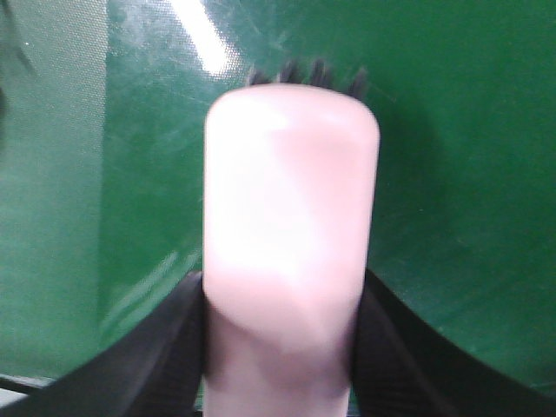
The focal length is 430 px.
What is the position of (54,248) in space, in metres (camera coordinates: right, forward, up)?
(-0.124, 0.241, -0.029)

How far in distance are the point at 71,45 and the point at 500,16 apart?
0.625 feet

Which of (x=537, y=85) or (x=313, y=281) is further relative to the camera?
(x=537, y=85)

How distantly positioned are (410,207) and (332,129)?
129mm

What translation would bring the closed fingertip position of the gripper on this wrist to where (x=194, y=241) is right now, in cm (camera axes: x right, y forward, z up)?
(-4.5, 11.0, 0.5)

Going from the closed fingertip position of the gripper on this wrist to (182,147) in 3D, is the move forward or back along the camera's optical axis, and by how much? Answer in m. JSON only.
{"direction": "forward", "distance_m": 0.093}

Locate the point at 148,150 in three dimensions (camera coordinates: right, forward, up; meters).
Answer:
(-0.065, 0.216, 0.023)

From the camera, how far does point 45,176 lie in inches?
8.94

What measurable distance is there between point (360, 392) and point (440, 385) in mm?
37

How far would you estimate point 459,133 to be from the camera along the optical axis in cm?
19.7

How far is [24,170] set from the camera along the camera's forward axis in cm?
22.7

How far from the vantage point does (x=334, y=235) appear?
100mm

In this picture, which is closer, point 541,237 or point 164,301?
point 164,301

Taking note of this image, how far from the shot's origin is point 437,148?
0.200m

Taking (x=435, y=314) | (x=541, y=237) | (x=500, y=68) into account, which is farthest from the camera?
(x=435, y=314)

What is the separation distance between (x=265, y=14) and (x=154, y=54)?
0.179ft

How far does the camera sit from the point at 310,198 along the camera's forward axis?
0.097 metres

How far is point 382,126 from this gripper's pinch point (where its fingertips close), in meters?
0.112

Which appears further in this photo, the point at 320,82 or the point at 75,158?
the point at 75,158

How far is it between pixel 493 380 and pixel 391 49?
150 millimetres

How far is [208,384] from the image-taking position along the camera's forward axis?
4.29 inches

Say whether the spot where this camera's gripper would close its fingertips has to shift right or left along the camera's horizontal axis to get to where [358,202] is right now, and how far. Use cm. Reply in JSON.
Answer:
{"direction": "right", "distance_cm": 1.9}

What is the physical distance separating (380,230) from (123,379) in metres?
0.160

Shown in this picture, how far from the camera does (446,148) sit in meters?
0.200

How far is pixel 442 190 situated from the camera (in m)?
0.207

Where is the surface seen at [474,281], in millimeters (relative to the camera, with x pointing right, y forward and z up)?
(100, 221, -43)

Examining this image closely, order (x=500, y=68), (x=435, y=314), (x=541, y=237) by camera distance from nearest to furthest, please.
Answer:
1. (x=500, y=68)
2. (x=541, y=237)
3. (x=435, y=314)
